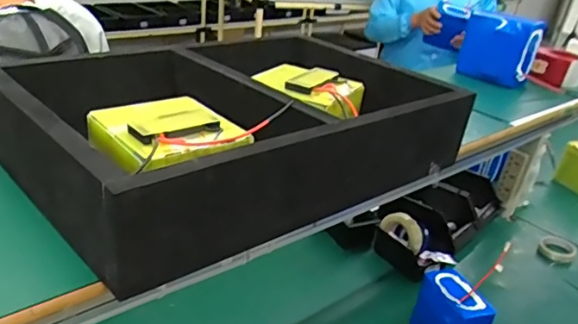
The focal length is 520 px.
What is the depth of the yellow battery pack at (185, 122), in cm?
59.9
